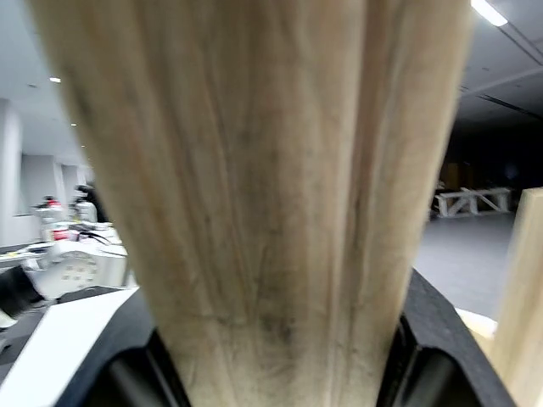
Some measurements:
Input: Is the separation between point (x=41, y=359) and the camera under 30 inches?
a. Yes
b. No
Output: a
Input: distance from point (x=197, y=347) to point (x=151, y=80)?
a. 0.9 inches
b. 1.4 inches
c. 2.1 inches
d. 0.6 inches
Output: c
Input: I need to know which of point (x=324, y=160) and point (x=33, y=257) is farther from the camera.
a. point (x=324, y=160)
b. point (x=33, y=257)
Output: b
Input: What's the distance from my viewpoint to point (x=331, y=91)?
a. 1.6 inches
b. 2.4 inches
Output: a
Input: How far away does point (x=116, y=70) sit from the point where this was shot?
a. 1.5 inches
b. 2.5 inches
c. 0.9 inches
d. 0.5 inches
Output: a
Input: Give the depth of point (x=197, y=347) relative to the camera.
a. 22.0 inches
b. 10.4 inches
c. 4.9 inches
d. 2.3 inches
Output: d
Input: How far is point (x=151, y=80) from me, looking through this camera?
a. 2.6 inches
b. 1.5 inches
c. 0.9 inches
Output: b
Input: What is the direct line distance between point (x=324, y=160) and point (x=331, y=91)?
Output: 0.4 inches
